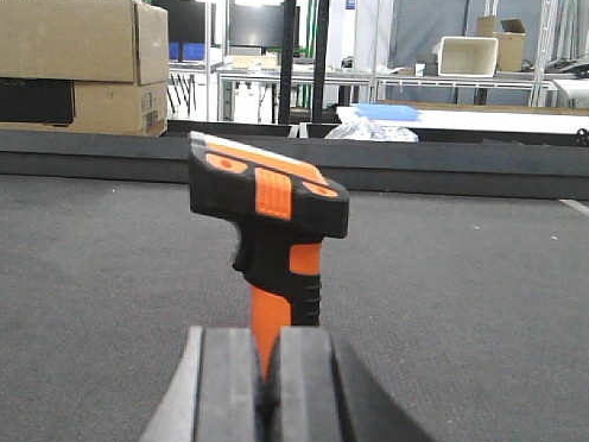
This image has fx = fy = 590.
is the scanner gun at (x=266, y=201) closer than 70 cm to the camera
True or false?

true

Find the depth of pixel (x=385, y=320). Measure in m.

0.538 m

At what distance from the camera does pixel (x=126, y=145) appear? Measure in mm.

967 mm

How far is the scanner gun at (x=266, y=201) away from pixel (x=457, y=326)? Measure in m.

0.287 m

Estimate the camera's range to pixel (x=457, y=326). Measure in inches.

21.0 in

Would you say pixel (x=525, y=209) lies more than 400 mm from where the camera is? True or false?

true

